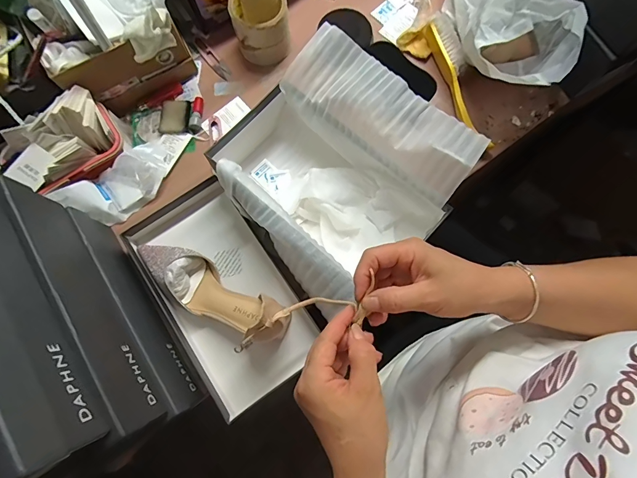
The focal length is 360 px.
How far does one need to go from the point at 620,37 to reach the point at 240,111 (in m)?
0.59

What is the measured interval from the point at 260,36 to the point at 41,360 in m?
0.50

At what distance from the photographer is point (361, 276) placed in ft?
1.05

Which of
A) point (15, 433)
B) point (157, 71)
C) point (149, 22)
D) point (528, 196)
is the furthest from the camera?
point (528, 196)

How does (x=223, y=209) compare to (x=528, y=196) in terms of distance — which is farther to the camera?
(x=528, y=196)

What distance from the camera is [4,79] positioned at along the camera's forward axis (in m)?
0.50

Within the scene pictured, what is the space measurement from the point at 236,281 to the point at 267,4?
41.7cm

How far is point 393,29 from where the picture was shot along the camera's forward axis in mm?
621

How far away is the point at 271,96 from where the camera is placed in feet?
1.67

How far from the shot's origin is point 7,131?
0.50 meters

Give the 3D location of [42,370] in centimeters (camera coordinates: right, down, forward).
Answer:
(-22.0, 10.5, 29.0)

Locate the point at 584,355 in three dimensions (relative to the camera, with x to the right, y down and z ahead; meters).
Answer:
(0.194, 0.084, 0.265)

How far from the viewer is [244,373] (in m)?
0.50

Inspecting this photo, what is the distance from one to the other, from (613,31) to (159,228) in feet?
2.46

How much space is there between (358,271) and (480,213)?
1.04 metres

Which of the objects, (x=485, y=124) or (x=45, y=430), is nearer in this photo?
(x=45, y=430)

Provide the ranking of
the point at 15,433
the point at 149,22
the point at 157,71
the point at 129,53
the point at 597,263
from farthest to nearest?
the point at 157,71 > the point at 129,53 > the point at 149,22 > the point at 597,263 > the point at 15,433

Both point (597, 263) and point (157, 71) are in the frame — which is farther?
point (157, 71)

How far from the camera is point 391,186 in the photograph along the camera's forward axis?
0.50 m

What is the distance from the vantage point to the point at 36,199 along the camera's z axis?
417mm

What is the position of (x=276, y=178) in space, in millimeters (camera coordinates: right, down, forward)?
(-65, -92, 561)

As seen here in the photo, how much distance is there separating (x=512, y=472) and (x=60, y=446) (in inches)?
12.19

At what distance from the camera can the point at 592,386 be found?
23.7 cm
